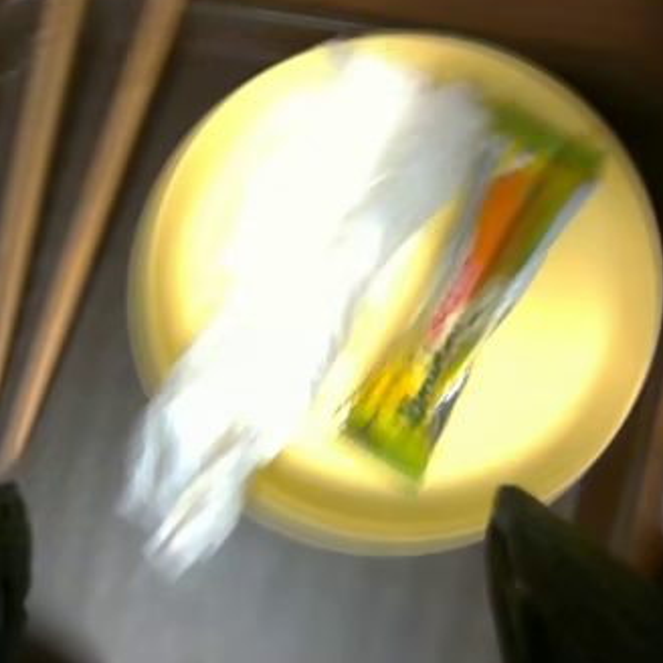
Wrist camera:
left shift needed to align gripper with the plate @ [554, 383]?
nope
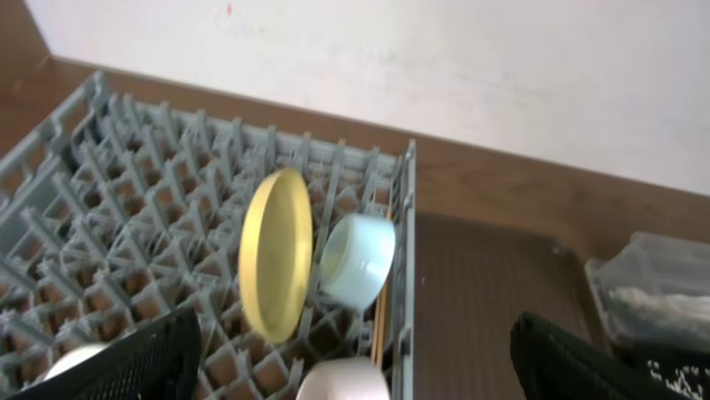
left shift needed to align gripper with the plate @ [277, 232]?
yep
